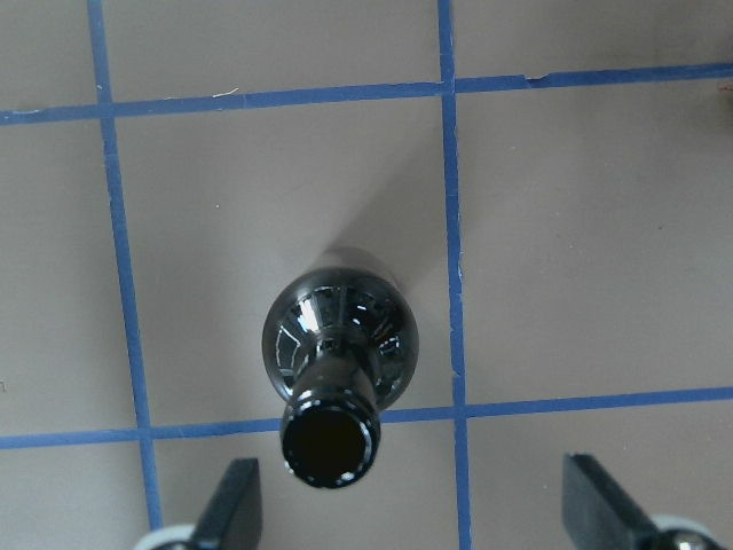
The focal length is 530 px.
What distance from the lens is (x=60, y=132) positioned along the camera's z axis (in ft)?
1.225

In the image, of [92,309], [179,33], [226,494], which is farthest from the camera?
[92,309]

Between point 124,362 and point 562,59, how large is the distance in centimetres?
38.8

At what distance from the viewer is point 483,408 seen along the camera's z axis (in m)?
0.404

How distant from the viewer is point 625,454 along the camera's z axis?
0.410 metres

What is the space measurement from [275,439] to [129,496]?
0.123 metres

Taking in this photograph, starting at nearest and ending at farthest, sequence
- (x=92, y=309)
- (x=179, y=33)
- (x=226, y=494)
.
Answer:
(x=226, y=494) → (x=179, y=33) → (x=92, y=309)

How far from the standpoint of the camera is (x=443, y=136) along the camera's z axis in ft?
1.238

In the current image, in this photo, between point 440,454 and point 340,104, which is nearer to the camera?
point 340,104

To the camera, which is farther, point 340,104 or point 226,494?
point 340,104

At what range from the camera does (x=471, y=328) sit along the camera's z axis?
1.299 ft

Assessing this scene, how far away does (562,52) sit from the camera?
0.371 metres

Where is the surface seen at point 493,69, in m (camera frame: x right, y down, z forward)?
(0.084, -0.142, 0.372)

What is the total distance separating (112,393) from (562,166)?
37.4 centimetres

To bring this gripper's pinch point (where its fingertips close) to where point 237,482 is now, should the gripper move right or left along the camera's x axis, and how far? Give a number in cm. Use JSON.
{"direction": "left", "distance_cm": 4.4}

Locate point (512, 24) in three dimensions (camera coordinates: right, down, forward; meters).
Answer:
(0.097, -0.172, 0.368)

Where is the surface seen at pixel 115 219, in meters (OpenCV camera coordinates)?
(-0.186, -0.038, 0.382)

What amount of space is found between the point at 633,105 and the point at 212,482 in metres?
0.420

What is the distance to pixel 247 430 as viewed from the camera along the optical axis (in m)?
0.404

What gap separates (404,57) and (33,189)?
281 millimetres

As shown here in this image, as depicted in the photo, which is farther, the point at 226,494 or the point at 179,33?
the point at 179,33

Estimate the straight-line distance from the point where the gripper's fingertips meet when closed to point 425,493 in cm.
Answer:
27.9

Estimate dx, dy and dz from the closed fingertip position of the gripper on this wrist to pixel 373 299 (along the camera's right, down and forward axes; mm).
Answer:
(-10, -48, 76)

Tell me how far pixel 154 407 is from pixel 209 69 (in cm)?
25.2

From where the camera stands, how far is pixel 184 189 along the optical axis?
0.380 m

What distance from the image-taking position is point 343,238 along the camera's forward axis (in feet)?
1.266

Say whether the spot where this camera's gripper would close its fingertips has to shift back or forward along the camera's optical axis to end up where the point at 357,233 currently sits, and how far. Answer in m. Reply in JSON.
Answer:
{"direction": "forward", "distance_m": 0.226}
